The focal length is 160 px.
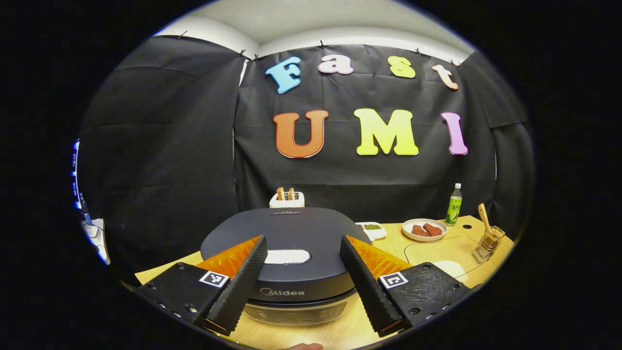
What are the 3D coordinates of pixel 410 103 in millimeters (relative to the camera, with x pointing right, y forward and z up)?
(609, 696, 499)

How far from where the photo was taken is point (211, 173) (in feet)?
2.450

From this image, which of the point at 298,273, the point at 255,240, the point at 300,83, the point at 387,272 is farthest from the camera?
the point at 300,83

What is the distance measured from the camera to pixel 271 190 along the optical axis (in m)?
0.869

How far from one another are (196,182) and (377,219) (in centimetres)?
101.3

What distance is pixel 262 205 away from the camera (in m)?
0.903

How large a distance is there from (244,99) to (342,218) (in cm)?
104.6

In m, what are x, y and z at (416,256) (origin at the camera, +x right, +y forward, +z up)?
(0.335, 0.338, -0.291)

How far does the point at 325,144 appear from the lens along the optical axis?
0.818 meters

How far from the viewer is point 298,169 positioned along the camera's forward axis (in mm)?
844

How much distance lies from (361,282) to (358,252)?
0.121ft

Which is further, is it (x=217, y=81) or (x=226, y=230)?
(x=217, y=81)

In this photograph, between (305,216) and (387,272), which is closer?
(387,272)

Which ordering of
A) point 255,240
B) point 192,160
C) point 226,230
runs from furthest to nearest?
point 192,160 → point 226,230 → point 255,240

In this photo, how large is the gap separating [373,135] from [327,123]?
0.881 feet

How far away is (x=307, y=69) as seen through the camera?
818mm

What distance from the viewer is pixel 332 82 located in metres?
0.797

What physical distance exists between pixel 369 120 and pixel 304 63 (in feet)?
2.182

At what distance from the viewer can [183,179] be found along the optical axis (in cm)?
60.7

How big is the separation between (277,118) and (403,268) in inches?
37.53

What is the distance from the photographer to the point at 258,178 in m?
0.896

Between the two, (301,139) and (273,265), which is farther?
(301,139)

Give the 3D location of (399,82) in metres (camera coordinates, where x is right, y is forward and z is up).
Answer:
(0.566, 0.693, 0.676)
